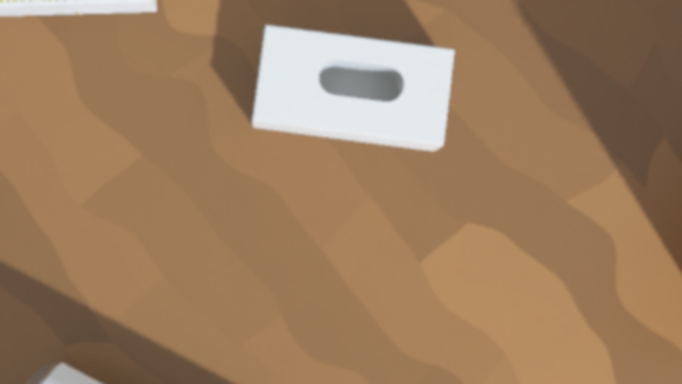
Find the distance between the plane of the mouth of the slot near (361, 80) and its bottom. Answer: about 0.6 inches
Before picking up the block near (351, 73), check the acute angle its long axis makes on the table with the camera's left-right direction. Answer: about 7°
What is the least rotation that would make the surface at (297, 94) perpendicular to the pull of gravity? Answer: about 0°
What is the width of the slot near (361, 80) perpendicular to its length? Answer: about 0.5 inches
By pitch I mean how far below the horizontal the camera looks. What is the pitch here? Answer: about 85°
